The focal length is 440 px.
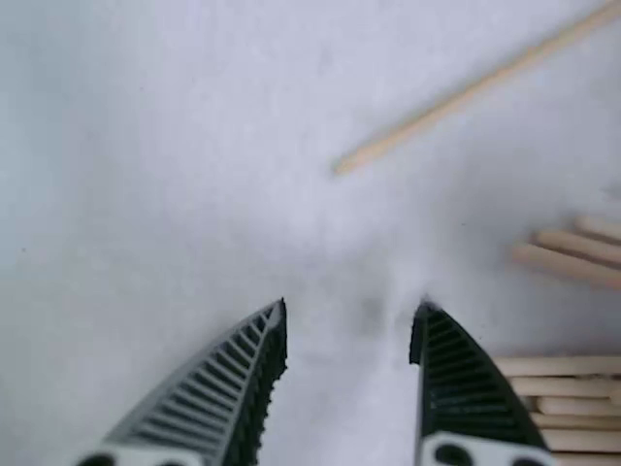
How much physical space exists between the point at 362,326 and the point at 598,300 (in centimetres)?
7.4

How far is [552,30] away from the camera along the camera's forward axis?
14.3 cm

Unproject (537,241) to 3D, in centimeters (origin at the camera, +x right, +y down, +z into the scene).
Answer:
(7.2, 0.2, 14.0)

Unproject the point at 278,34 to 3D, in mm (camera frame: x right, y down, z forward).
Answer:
(-11, -67, 148)

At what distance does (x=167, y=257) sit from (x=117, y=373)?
0.136ft

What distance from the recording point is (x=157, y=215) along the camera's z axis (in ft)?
0.484

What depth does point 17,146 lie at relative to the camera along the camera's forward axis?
0.151 m

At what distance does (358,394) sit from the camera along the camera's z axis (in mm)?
141

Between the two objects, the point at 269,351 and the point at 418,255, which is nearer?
the point at 269,351

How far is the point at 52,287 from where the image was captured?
149mm

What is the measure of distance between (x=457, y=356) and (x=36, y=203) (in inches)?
5.58

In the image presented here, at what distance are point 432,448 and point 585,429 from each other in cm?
8.8

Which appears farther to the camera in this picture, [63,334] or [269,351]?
[63,334]

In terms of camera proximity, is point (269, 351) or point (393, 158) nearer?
point (269, 351)

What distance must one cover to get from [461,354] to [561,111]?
9.1 cm

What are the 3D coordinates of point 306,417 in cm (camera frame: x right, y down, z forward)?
(-0.1, 5.9, 14.2)

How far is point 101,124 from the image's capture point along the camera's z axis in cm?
15.0

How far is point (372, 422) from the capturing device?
0.462ft

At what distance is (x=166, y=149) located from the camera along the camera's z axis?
0.148 meters

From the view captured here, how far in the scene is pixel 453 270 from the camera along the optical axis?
0.142 meters

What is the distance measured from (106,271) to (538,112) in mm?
151
